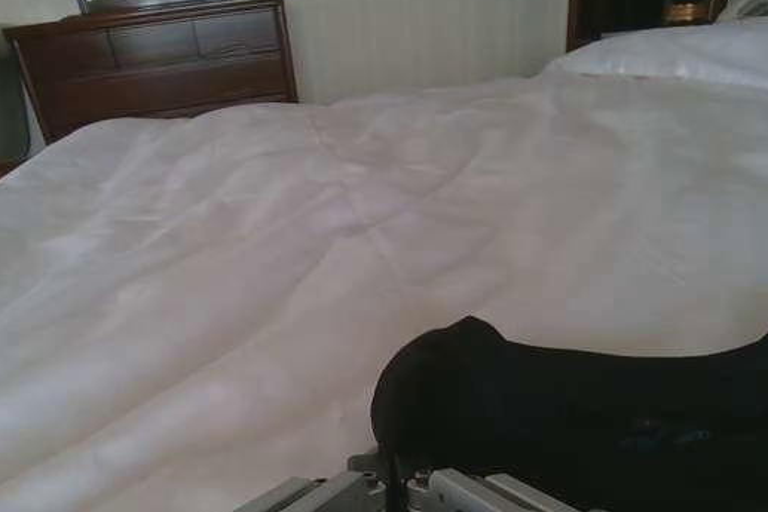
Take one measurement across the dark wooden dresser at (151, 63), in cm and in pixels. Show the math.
True size ≈ 113.0 cm
Edges: (26, 85), (288, 41)
Size in pixels = √((288 - 26)² + (85 - 41)²) = 266 px
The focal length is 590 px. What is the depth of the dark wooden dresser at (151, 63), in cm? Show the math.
Depth = focal length × true size / size in pixels = 590 × 113.0 / 266 = 250.6 cm
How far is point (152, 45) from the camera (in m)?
2.480
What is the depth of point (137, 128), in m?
1.147
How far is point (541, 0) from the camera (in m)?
3.110
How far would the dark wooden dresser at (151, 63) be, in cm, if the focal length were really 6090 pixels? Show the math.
Depth = focal length × true size / size in pixels = 6090 × 113.0 / 266 = 2587.1 cm
